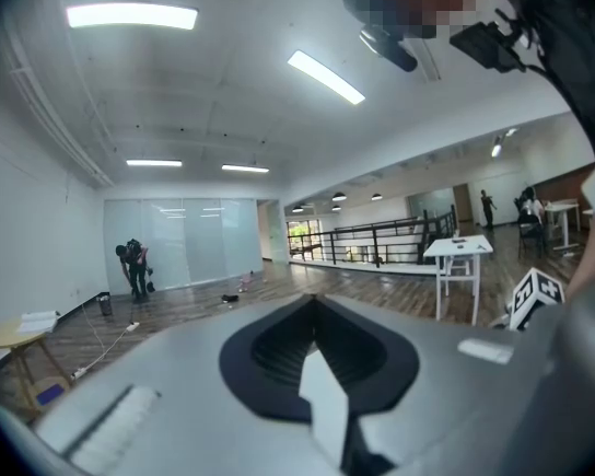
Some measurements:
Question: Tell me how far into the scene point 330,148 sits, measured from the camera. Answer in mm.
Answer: Depth: 3519 mm.

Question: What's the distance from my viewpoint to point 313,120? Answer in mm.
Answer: The camera is 3182 mm from point 313,120.

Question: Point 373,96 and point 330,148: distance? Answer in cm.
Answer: Around 148.6 cm, point to point.

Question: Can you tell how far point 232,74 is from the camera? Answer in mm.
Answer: 1728 mm.

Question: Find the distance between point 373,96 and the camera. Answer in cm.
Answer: Point 373,96 sits about 231.4 cm away.

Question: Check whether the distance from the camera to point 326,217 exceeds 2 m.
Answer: Yes.

